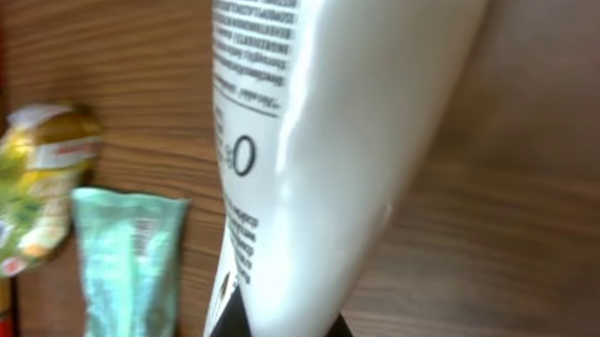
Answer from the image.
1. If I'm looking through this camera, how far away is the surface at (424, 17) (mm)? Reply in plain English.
From the look of it, the surface at (424, 17) is 60 mm from the camera.
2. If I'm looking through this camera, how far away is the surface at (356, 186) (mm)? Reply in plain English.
From the look of it, the surface at (356, 186) is 66 mm from the camera.
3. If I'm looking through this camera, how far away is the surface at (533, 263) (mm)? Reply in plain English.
From the look of it, the surface at (533, 263) is 228 mm from the camera.
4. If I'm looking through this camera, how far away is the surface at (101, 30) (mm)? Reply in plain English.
From the look of it, the surface at (101, 30) is 294 mm from the camera.
